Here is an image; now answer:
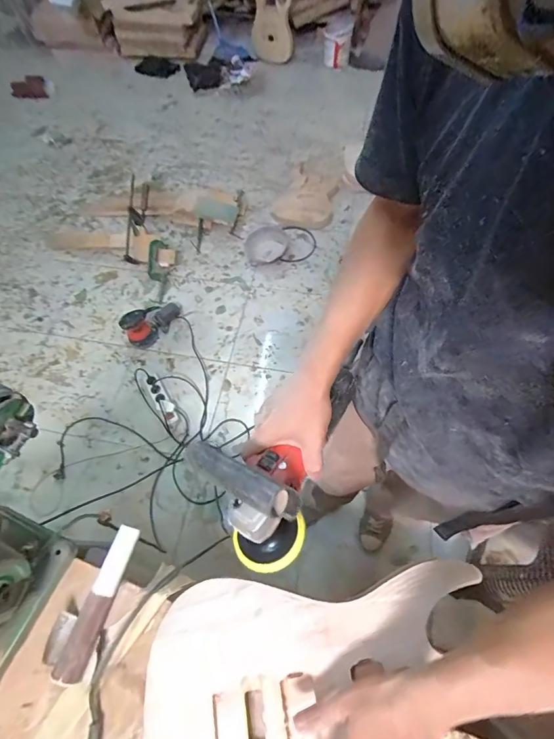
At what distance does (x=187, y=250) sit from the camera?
167.1 centimetres

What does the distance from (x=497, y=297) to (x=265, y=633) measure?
48.0 centimetres

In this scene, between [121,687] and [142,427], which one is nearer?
[121,687]

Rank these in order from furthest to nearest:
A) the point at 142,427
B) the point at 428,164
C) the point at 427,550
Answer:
the point at 142,427 → the point at 427,550 → the point at 428,164

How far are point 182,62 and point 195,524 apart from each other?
2.491 m

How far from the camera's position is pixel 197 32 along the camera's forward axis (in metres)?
2.153

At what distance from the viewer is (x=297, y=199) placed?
1824 mm

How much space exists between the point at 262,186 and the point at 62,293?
3.463ft

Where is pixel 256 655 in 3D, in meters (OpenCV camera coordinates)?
(-0.025, 0.360, 0.470)

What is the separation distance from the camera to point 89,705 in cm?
47.0

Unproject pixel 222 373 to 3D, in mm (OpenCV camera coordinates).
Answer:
(-209, 16, 1438)

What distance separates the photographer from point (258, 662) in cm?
46.7

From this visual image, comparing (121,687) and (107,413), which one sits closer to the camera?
(121,687)

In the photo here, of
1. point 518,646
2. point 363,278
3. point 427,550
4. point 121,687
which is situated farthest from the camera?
point 427,550

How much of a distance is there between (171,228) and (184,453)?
1.031 metres

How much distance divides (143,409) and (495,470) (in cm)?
121.7

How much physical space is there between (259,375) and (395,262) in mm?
1050

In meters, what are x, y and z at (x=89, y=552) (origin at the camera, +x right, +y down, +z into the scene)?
(-0.490, 0.480, 0.977)

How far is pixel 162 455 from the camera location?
1.293 metres

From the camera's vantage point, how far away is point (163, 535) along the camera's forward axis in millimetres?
1152

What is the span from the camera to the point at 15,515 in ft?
1.812

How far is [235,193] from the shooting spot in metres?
1.815

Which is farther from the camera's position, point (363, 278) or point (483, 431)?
point (363, 278)
